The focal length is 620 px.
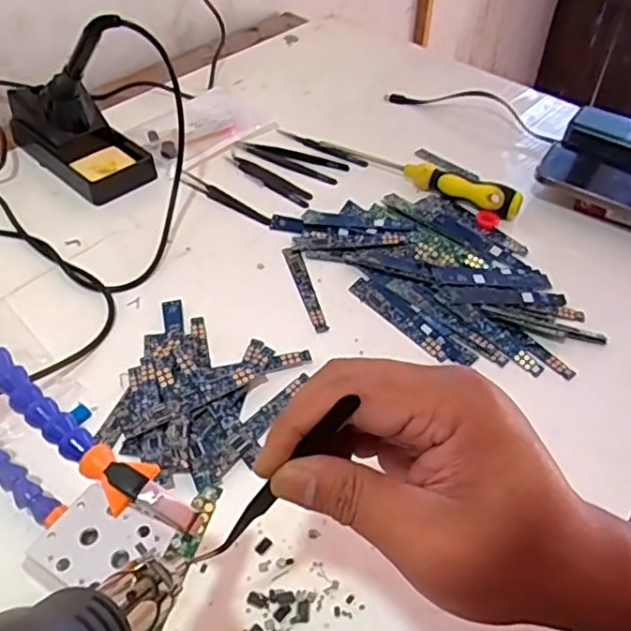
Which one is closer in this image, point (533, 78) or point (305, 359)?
point (305, 359)

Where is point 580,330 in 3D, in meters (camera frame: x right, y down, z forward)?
(0.209, 0.012, 0.486)

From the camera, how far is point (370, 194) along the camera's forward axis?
0.595 meters

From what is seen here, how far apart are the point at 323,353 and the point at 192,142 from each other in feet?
0.967

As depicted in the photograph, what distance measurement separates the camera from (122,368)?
0.446m

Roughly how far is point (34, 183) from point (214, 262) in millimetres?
212

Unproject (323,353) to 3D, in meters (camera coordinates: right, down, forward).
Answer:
(0.006, 0.028, 0.463)

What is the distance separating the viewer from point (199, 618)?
1.103 ft

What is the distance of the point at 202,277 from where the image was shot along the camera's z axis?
0.512 m

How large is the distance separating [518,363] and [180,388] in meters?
0.246

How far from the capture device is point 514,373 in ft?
1.513

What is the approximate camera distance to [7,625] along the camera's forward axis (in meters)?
0.151

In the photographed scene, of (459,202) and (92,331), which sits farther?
(459,202)

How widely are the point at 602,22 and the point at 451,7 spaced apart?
0.618 m

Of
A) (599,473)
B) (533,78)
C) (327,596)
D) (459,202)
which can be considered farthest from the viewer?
(533,78)

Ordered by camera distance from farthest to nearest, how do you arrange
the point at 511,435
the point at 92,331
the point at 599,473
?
1. the point at 92,331
2. the point at 599,473
3. the point at 511,435

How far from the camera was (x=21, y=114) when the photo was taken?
0.616 m

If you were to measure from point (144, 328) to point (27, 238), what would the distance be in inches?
5.78

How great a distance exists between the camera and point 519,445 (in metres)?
0.218

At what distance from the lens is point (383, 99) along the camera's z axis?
0.732 metres

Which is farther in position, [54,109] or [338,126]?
[338,126]

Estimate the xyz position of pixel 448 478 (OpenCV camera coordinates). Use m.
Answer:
(0.047, 0.057, 0.217)

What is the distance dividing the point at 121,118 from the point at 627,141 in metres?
0.527
